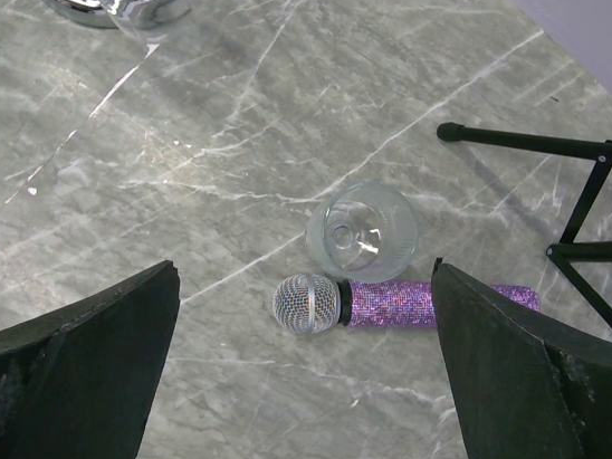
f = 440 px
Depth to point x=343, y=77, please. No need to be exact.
Approx. 16 inches
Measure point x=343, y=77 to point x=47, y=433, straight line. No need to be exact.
Approx. 15 inches
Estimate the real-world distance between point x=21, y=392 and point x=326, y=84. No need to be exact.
Approx. 15 inches
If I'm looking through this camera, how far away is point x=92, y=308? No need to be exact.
Approx. 4 inches
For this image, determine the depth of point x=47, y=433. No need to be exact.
Approx. 3 inches
